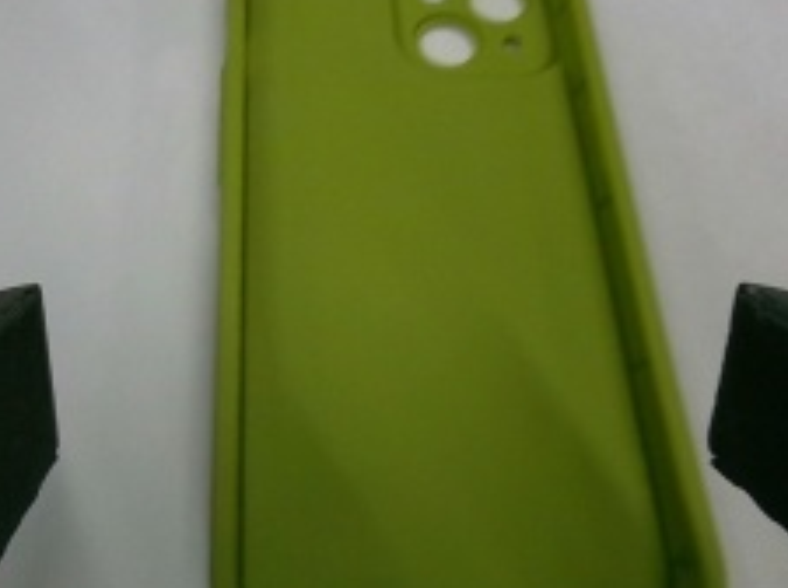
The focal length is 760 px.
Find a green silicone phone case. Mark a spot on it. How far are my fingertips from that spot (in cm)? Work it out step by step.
Where the fingertips would meet: at (377, 327), depth: about 11.2 cm
Green silicone phone case: at (453, 323), depth: about 14.2 cm
Forward = object depth - fingertip depth = 14.2 - 11.2 = 3.0 cm
Right of the fingertips: about 1.7 cm
Down from the fingertips: about 0.2 cm
Total distance = sqrt(forward^2 + right^2 + down^2) = sqrt(3.0^2 + 1.7^2 + 0.2^2) = 3.5 cm
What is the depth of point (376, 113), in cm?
16.1
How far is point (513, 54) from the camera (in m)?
0.17
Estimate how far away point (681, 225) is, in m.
0.15
